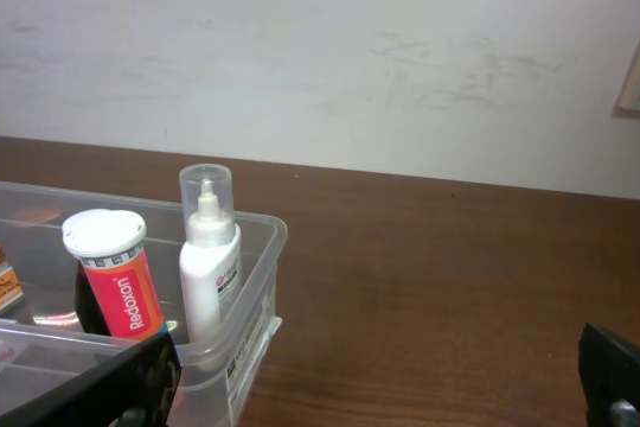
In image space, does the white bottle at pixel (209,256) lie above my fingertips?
yes

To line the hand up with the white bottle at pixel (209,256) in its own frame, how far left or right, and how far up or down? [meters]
left 0.096 meters, down 0.053 meters

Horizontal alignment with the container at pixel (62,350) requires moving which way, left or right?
left

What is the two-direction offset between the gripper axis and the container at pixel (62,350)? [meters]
left 0.142 meters, down 0.063 meters

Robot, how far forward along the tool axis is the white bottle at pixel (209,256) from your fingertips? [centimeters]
13.2 centimeters

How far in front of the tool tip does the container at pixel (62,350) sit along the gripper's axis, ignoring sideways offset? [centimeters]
6.4 centimeters

